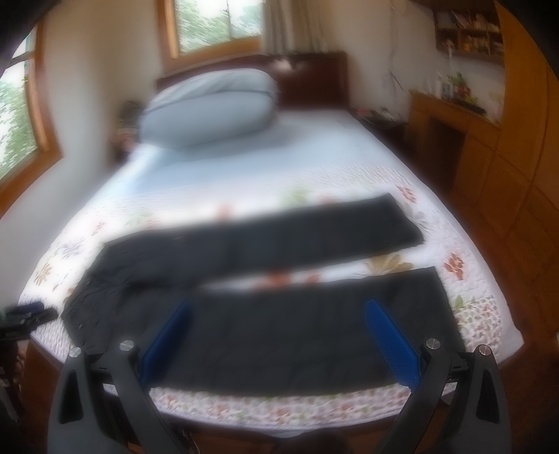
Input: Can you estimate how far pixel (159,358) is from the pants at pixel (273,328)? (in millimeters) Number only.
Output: 300
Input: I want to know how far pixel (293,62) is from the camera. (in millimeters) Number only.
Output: 1469
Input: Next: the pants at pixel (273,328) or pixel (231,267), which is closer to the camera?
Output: pants at pixel (273,328)
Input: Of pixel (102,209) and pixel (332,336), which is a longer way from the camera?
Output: pixel (102,209)
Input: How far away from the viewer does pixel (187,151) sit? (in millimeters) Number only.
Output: 1061
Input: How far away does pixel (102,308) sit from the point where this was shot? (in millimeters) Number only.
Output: 375
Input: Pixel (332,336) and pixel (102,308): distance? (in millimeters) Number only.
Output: 527
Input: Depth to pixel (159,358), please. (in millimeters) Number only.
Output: 69
